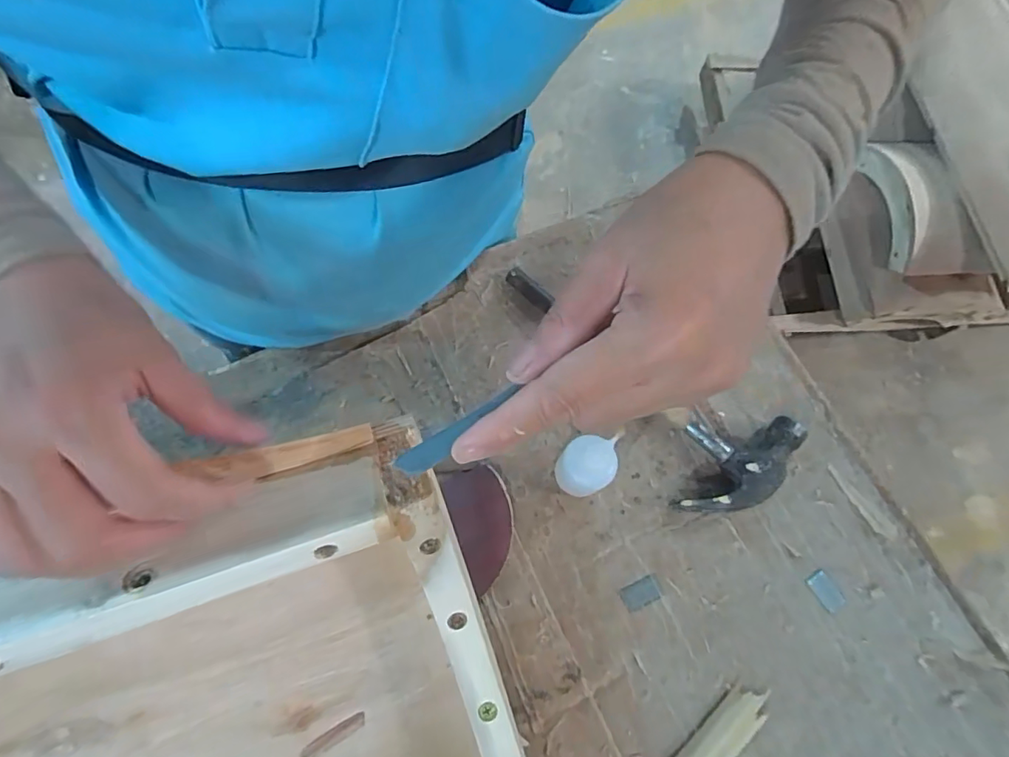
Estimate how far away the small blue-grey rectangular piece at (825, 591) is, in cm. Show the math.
Edge pixels: (812, 573), (839, 610)
True size ≈ 3.0 cm
Apparent size = √((839 - 812)² + (610 - 573)²) = 46 px
Focal length ≈ 530 px
Depth = focal length × true size / apparent size = 530 × 3.0 / 46 = 34.6 cm
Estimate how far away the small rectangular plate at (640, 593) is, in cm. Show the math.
Edge pixels: (623, 602), (659, 584)
True size ≈ 2.6 cm
Apparent size = √((659 - 623)² + (602 - 584)²) = 40 px
Depth = focal length × true size / apparent size = 530 × 2.6 / 40 = 34.5 cm
